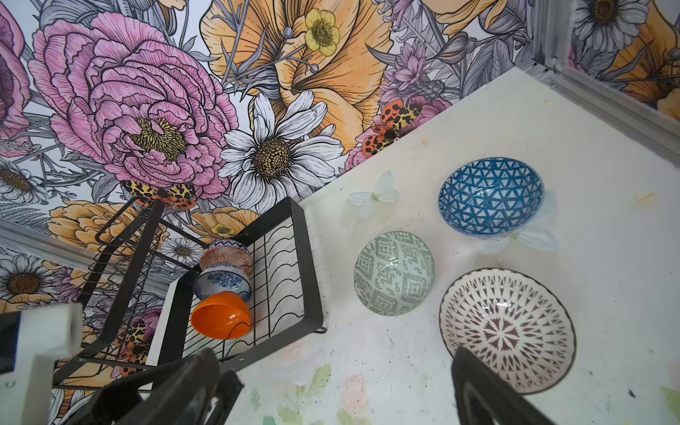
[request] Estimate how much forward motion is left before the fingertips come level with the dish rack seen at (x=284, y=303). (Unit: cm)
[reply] 29.3
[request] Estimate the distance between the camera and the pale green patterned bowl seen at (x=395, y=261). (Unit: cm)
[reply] 40.2
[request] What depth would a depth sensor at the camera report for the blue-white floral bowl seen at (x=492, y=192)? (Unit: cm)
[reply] 35.5
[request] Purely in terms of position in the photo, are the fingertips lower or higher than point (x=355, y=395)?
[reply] higher
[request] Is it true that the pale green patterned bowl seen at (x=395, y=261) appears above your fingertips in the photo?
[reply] yes
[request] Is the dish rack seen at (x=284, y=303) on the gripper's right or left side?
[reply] left
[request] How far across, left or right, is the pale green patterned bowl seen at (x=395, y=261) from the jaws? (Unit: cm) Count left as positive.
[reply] -10.1
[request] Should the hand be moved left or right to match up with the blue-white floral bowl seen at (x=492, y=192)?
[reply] right
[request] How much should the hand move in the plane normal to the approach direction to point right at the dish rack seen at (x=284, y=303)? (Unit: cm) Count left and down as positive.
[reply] [10.1, 25.8]
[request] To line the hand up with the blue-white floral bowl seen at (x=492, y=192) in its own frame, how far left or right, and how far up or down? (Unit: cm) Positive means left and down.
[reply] [-23.4, 3.4]
